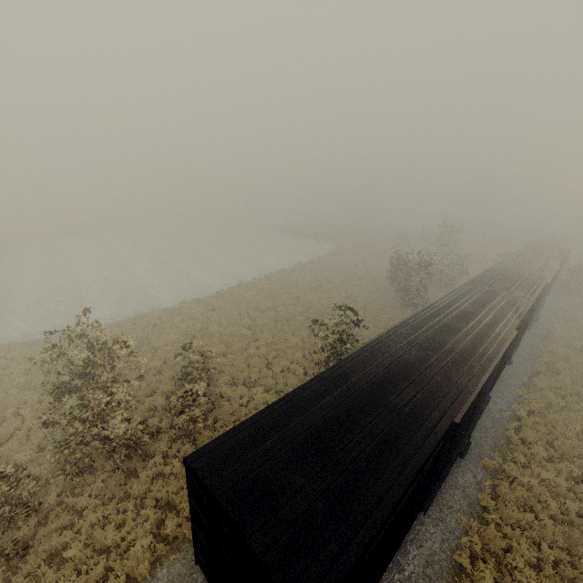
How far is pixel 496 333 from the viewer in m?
11.8

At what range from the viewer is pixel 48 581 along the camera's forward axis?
787cm

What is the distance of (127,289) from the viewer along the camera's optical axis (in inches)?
1139

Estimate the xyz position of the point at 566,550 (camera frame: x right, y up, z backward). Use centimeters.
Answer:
(910, -859, -966)

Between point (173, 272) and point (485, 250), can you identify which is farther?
point (485, 250)

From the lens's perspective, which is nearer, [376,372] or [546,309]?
[376,372]

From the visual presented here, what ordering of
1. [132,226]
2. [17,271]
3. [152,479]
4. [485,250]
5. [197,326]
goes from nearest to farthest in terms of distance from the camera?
[152,479] → [197,326] → [17,271] → [485,250] → [132,226]

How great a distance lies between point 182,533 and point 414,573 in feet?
23.3

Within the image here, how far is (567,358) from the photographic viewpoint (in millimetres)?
20141

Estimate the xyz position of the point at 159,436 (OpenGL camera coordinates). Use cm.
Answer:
(-564, -623, -1249)

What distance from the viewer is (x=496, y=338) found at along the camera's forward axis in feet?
37.7

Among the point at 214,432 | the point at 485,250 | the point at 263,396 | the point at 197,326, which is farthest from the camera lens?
the point at 485,250

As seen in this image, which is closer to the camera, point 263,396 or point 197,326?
point 263,396

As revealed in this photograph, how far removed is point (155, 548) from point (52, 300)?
24.7 metres

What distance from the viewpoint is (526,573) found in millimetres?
8633

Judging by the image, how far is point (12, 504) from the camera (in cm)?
930

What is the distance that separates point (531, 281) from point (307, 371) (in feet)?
50.6

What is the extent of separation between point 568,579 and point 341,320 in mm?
10835

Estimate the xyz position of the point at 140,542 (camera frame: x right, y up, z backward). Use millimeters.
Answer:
(-4525, -7533, -8750)

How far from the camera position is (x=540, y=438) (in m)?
13.5
